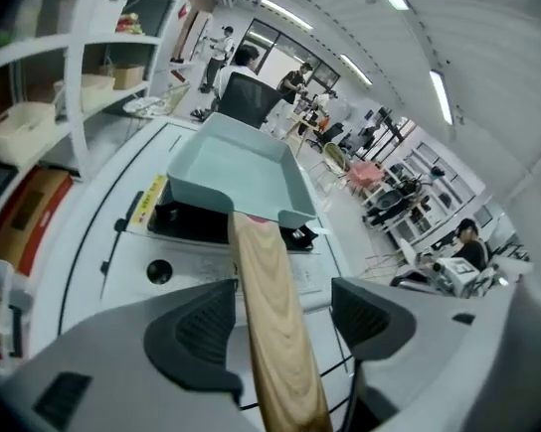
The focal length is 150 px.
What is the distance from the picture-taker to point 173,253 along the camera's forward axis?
0.127m

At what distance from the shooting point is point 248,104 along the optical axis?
115.0 centimetres

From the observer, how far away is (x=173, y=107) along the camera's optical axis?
1.021 metres

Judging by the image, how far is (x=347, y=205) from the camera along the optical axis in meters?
2.827

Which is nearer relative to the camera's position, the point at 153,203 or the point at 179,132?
the point at 153,203

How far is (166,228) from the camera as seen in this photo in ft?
0.449

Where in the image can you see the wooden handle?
(265,295)

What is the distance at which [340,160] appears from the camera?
244.6cm

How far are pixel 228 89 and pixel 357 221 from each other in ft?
9.294

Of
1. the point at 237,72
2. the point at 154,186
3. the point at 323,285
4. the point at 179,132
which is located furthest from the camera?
the point at 237,72

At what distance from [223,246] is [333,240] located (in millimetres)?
347

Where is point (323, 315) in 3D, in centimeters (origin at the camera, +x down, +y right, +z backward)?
(19.4, 9.8, -25.0)

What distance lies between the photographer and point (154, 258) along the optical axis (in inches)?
4.57

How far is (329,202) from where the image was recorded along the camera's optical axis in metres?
2.502

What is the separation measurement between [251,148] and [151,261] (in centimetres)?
25.5

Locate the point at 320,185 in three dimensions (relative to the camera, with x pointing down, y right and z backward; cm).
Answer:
(-59.5, 96.3, -274.5)

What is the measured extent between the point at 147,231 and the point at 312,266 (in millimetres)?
201

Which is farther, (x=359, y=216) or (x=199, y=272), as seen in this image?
(x=359, y=216)
